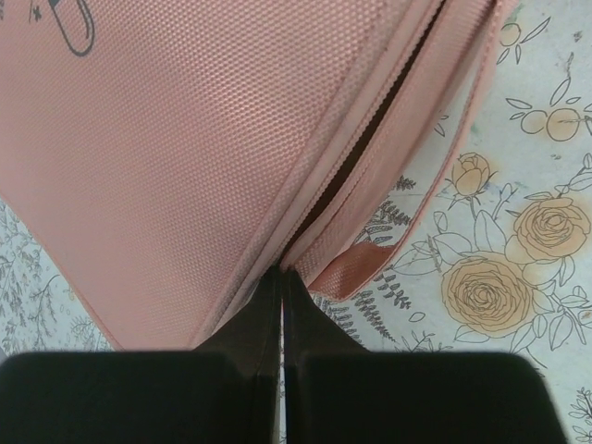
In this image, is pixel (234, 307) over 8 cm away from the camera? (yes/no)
Yes
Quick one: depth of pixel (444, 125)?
Approximately 18.0 cm.
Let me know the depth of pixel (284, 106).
Looks like 10.3 cm.
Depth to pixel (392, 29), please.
It's about 9.0 cm away.
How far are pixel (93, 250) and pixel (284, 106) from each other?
About 11.2 cm apart.
